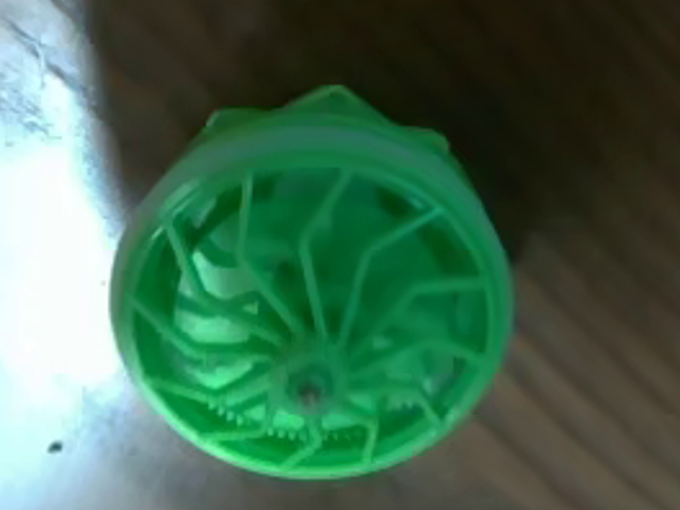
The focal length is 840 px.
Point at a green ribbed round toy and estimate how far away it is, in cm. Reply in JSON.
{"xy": [315, 287], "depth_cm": 10.0}
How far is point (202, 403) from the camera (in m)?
0.111
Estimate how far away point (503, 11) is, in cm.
11.5
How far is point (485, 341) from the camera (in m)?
0.107
